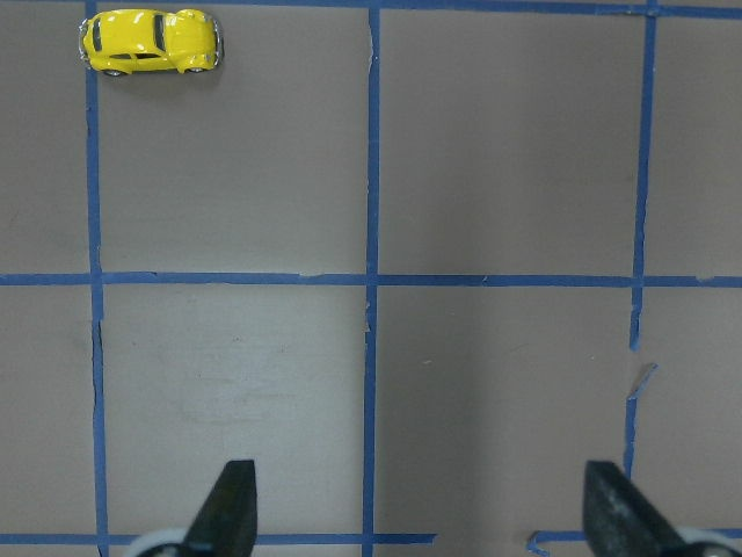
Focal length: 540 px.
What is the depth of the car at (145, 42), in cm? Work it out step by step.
Real size ~ 11.4 cm
Edge pixels: (79, 42), (223, 42)
Size in pixels = 223 - 79 = 144 px
Distance from the camera = focal length * real size / size in pixels = 540 * 11.4 / 144 = 42.8 cm
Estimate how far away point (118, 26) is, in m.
0.42
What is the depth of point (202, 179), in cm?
47.1
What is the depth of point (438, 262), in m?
0.48
